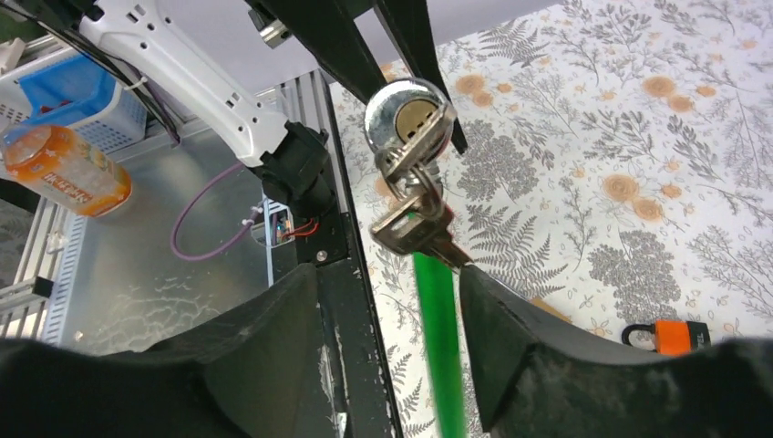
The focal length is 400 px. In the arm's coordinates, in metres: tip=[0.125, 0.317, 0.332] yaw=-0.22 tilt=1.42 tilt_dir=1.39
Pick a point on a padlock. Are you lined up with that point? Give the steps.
Padlock: pixel (680, 335)
Spot straight below the gripper: (463, 392)
Gap right in the image: about 0.215 m
Gap up in the image: about 0.040 m
Image right, in the arm's axes = (cos(yaw), sin(yaw)) = (cos(-0.22), sin(-0.22)) = (0.976, -0.218)
Image up, in the arm's axes = (-sin(yaw), cos(yaw)) = (0.218, 0.976)
Move = gap right * image right + gap up * image up = 0.215 * (0.976, -0.218) + 0.040 * (0.218, 0.976) = (0.219, -0.008) m
Goal = tip + move = (0.125, 0.317) + (0.219, -0.008) = (0.344, 0.309) m
Length of the move = sqrt(0.219^2 + (-0.008)^2) = 0.219 m
Lined up (within 0.02 m)? 0.219 >= 0.02, so no
